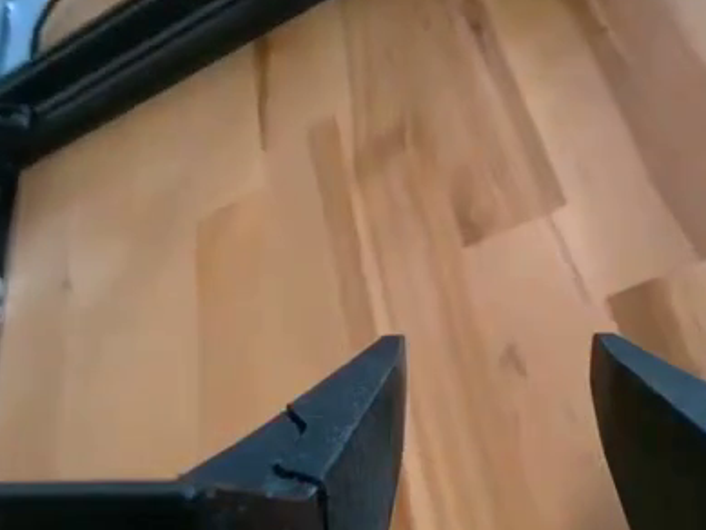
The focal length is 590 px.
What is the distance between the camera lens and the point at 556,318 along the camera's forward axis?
0.20 metres

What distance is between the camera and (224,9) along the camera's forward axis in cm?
35.0

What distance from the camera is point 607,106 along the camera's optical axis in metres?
0.22

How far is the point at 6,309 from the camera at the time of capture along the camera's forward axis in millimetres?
377

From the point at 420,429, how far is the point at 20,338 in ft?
0.83

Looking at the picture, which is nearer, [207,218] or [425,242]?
[425,242]

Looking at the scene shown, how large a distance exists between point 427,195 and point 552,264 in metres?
0.07

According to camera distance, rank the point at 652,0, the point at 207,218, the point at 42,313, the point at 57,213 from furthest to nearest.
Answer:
the point at 57,213, the point at 42,313, the point at 207,218, the point at 652,0

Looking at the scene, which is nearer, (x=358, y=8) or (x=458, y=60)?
(x=458, y=60)

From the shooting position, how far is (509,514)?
18.7 centimetres

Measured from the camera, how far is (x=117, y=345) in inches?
12.40

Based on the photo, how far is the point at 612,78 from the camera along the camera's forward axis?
0.22 metres

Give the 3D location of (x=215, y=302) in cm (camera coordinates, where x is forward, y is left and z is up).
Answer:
(29.1, 6.3, -1.7)

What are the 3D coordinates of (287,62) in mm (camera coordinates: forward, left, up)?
(333, 34, 112)

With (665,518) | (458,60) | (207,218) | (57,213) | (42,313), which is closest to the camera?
(665,518)

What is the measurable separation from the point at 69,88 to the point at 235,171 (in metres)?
0.16

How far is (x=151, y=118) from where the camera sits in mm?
378

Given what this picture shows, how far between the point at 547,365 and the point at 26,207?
0.35 metres

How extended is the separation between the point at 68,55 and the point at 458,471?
0.36m

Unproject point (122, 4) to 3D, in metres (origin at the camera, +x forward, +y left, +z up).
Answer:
(0.393, 0.142, 0.163)

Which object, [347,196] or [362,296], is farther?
[347,196]

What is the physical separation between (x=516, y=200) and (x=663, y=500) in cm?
16.6

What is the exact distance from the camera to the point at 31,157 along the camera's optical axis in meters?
0.42
